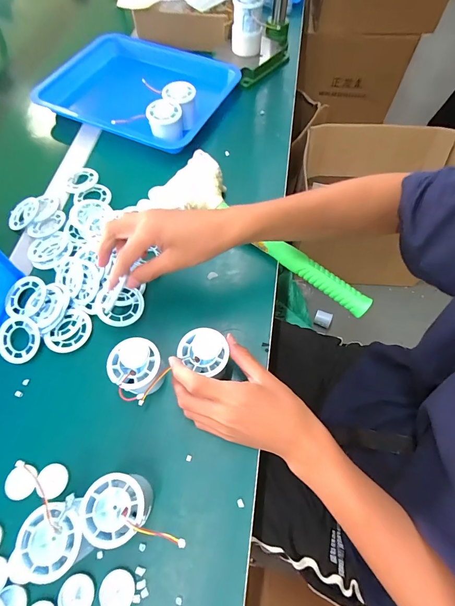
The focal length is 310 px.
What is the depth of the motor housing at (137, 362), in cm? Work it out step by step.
Opposite edges: (135, 337), (135, 394)
Actual size ≈ 6.6 cm
Size in the image = 394 - 337 = 57 px
Distance from the camera = focal length × actual size / size in the image = 310 × 6.6 / 57 = 35.9 cm
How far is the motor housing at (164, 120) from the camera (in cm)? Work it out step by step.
Opposite edges: (163, 99), (163, 140)
Actual size ≈ 7.0 cm
Size in the image = 140 - 99 = 41 px
Distance from the camera = focal length × actual size / size in the image = 310 × 7.0 / 41 = 52.9 cm
